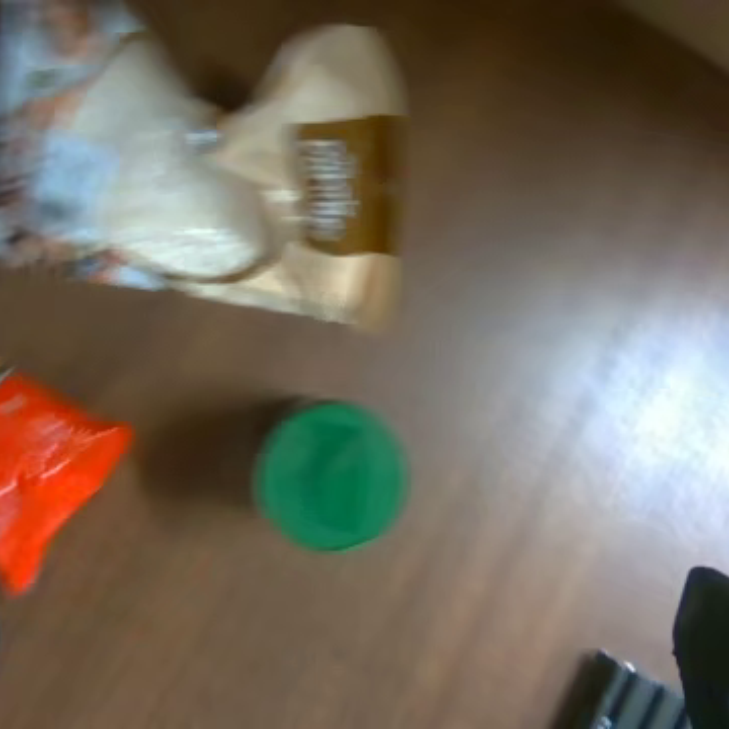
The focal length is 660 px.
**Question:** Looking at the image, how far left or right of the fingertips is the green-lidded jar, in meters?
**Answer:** 0.005 meters left

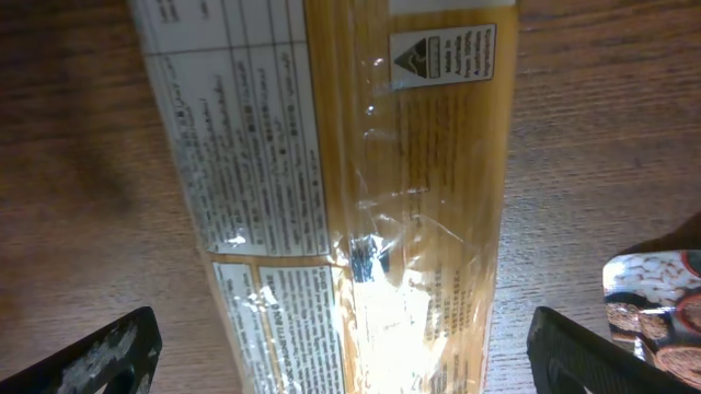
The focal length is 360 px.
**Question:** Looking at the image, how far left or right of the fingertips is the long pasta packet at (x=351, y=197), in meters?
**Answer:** 0.001 meters right

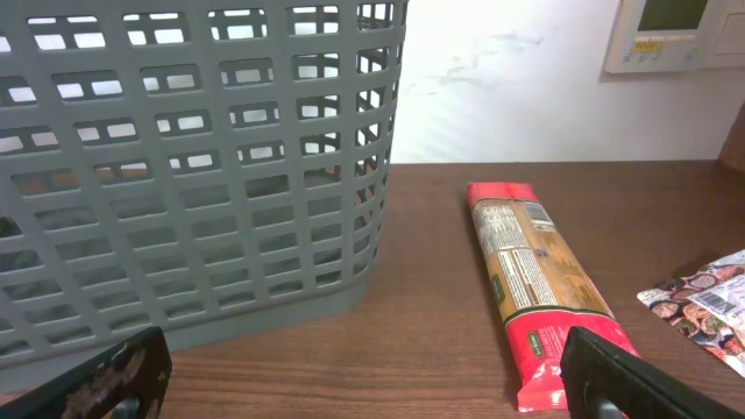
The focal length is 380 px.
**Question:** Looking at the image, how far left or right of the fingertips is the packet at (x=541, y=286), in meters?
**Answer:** 0.143 meters right

